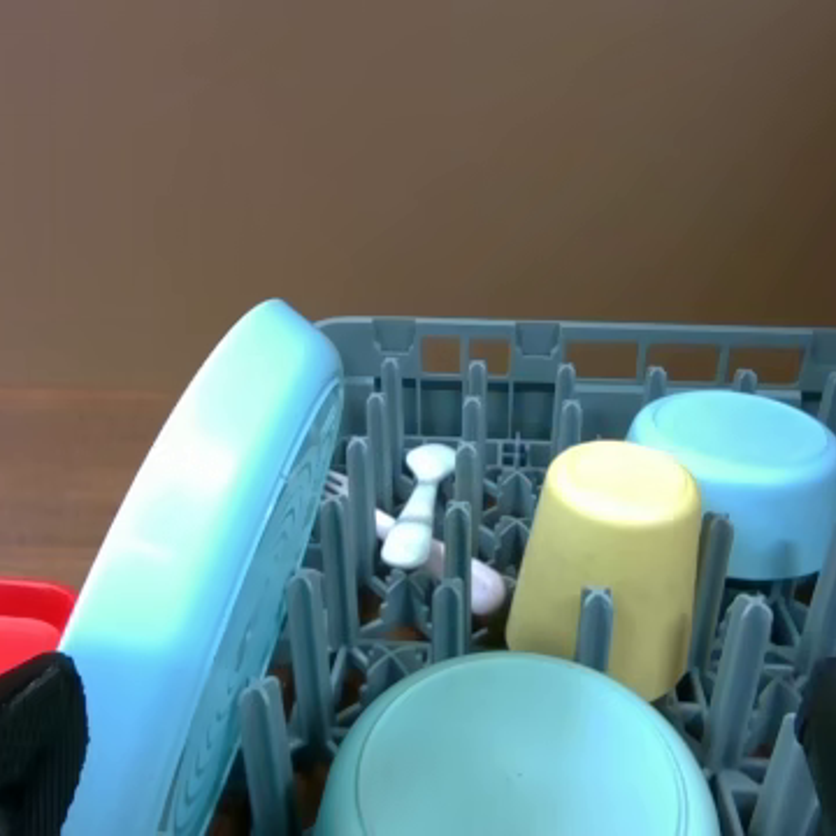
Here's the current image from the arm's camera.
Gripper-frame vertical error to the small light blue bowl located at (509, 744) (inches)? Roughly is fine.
3 down

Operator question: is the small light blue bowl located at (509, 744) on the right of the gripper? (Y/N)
Y

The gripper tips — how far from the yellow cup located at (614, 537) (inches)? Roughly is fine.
7

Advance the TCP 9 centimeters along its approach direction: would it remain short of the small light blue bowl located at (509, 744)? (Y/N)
N

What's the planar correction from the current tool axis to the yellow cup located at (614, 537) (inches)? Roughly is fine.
2 right; 3 down

